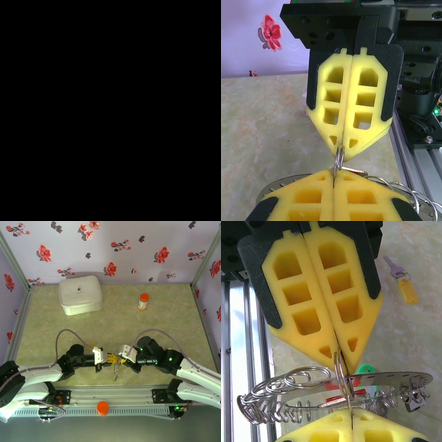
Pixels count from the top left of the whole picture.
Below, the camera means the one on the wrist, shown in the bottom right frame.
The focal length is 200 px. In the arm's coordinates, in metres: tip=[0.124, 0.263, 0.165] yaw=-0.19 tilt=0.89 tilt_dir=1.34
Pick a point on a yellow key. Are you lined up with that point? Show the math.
Yellow key: at (407, 288)
Going straight down, the gripper lands at: (345, 429)
Offset right in the image ≈ 0.102 m
Offset up in the image ≈ 0.206 m
Image right, in the arm's axes = (cos(yaw), sin(yaw)) = (cos(-0.19), sin(-0.19)) = (0.982, -0.189)
Image up, in the arm's axes = (-sin(yaw), cos(yaw)) = (0.189, 0.982)
Move = offset right × image right + offset up × image up = 0.102 × (0.982, -0.189) + 0.206 × (0.189, 0.982) = (0.139, 0.183) m
New position = tip + move = (0.124, 0.263) + (0.139, 0.183) = (0.263, 0.446) m
Distance to move = √(0.139² + 0.183²) = 0.230 m
Lined up (within 0.02 m)? 0.230 ≥ 0.02, so no
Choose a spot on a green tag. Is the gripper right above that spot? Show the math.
Green tag: at (365, 368)
Going straight down, the gripper lands at: (345, 429)
Offset right in the image ≈ 0.026 m
Offset up in the image ≈ 0.069 m
Image right, in the arm's axes = (cos(yaw), sin(yaw)) = (cos(-0.19), sin(-0.19)) = (0.982, -0.189)
Image up, in the arm's axes = (-sin(yaw), cos(yaw)) = (0.189, 0.982)
Move = offset right × image right + offset up × image up = 0.026 × (0.982, -0.189) + 0.069 × (0.189, 0.982) = (0.039, 0.063) m
New position = tip + move = (0.124, 0.263) + (0.039, 0.063) = (0.163, 0.326) m
Distance to move = √(0.039² + 0.063²) = 0.074 m
Lined up (within 0.02 m)? 0.074 ≥ 0.02, so no
